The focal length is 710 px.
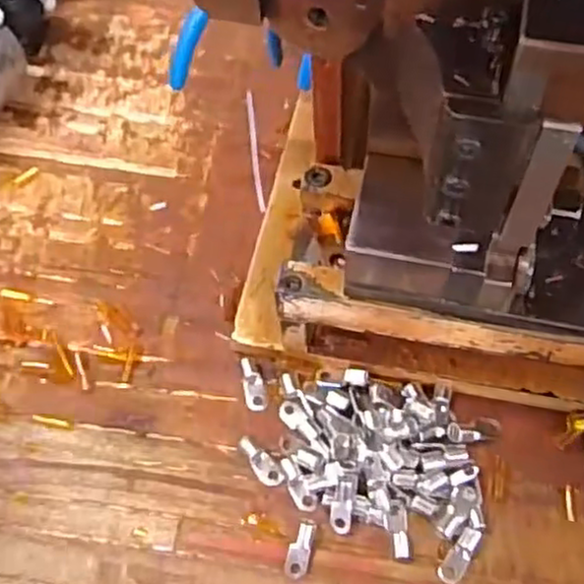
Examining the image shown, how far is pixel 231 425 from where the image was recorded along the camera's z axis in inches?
16.37

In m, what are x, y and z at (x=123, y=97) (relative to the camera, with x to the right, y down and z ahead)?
(-0.124, -0.142, 0.553)

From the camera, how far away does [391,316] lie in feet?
1.178

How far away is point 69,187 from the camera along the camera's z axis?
1.666ft

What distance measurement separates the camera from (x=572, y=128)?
234 millimetres

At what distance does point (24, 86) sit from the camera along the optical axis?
1.819 feet

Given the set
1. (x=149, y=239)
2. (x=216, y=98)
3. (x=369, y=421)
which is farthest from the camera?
(x=216, y=98)

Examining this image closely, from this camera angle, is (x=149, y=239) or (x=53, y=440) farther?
(x=149, y=239)

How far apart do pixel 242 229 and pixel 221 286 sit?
1.74 inches

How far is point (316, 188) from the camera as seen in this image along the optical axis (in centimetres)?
39.6

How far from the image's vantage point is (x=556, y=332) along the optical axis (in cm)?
33.9

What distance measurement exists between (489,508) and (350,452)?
0.084 metres

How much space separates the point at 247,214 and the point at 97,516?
217 millimetres

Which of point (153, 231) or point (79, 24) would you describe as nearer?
point (153, 231)

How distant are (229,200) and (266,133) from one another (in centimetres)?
6.6

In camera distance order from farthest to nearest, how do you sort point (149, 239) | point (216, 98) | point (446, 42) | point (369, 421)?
point (216, 98) → point (149, 239) → point (369, 421) → point (446, 42)

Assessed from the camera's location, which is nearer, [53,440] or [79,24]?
[53,440]

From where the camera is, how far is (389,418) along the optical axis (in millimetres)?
398

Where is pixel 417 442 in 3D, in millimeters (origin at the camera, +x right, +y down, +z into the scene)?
(71, 86, 393)

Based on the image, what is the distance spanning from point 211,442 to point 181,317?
0.282 feet

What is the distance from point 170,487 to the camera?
15.71 inches

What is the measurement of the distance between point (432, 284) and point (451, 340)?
39mm

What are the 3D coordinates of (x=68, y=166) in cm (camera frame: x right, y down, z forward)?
(-15.5, -8.5, 51.7)
